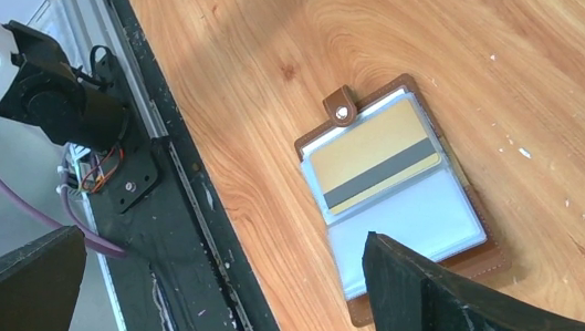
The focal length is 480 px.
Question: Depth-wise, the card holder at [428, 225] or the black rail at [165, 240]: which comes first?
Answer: The card holder.

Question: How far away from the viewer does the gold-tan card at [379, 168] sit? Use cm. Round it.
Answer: 35 cm.

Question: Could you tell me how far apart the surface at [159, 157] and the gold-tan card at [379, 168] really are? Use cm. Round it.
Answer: 24 cm.

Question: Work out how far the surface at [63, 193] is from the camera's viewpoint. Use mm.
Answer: 536 mm.

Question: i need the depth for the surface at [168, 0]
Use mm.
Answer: 535 mm.

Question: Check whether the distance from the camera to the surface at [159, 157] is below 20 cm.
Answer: No.

